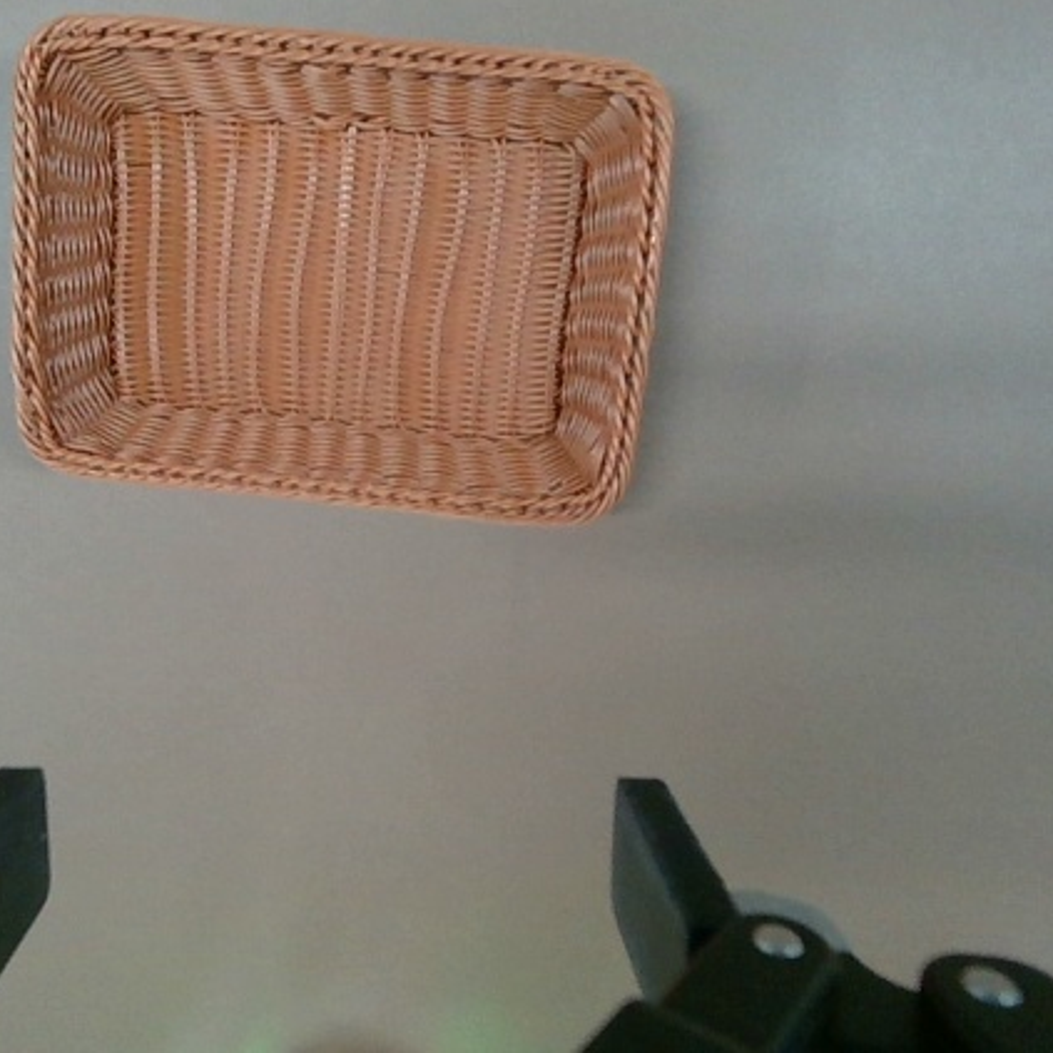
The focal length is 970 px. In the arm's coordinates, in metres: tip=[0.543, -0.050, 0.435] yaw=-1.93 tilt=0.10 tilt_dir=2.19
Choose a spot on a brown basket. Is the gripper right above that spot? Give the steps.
Brown basket: at (327, 267)
Spot straight below the gripper: (416, 450)
Error right in the image ≈ -0.052 m
Error up in the image ≈ 0.108 m
Image right, in the arm's axes = (cos(yaw), sin(yaw)) = (cos(-1.93), sin(-1.93)) = (-0.352, -0.936)
Image up, in the arm's axes = (-sin(yaw), cos(yaw)) = (0.936, -0.352)
Move = error right × image right + error up × image up = -0.052 × (-0.352, -0.936) + 0.108 × (0.936, -0.352) = (0.119, 0.011) m
Goal = tip + move = (0.543, -0.050) + (0.119, 0.011) = (0.662, -0.039) m
Distance to move = √(0.119² + 0.011²) = 0.120 m
Lined up (within 0.02 m)? 0.120 ≥ 0.02, so no
